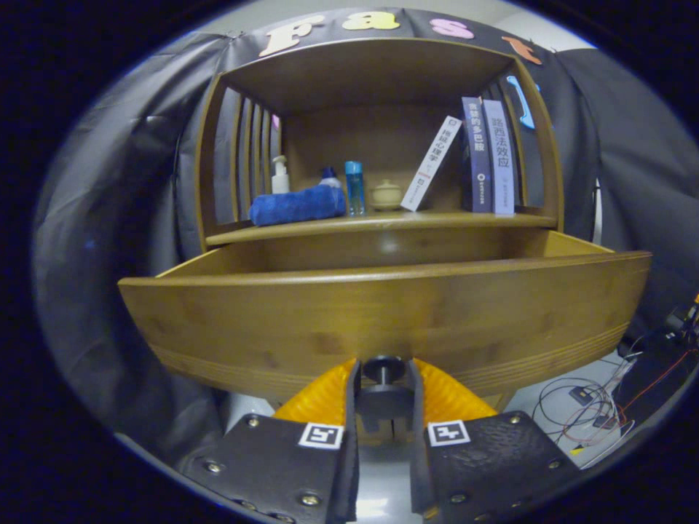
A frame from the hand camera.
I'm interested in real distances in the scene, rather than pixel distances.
what is distance between point (443, 184) and point (495, 292)

0.538 m

depth of point (495, 292)

0.129 m

Compare point (456, 138) with point (357, 321): which one is closer to the camera?

point (357, 321)

